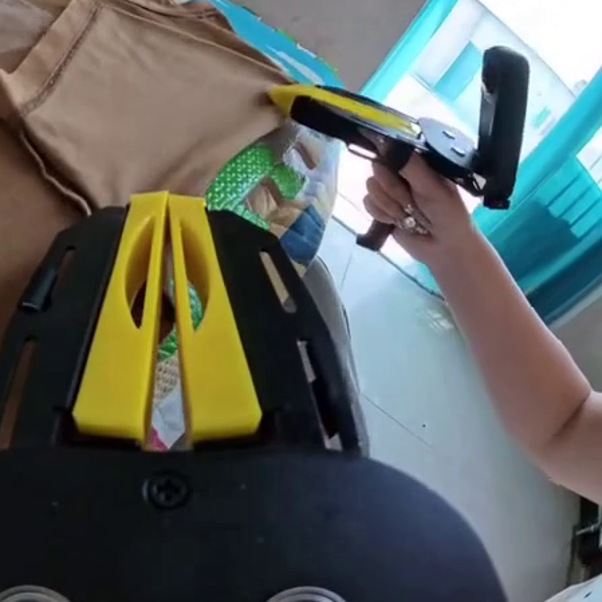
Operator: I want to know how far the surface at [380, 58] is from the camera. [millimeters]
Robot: 1221 mm
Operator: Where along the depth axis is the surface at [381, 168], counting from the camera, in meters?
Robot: 0.284 m
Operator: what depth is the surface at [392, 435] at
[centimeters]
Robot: 137.2 cm
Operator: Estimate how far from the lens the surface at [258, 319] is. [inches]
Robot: 3.3 in
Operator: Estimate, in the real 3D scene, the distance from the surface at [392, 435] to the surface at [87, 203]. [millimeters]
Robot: 1392 mm
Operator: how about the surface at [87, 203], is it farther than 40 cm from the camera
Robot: nope
